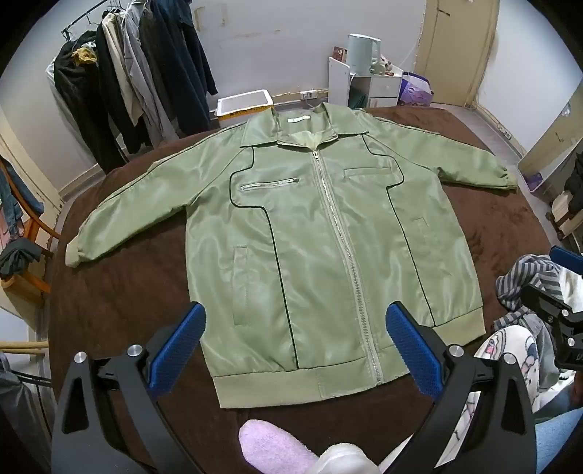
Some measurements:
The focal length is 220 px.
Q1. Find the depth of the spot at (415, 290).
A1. 32.9 cm.

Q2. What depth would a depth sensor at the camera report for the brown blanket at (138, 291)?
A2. 33.5 cm.

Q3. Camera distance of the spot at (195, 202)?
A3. 39.3 cm.

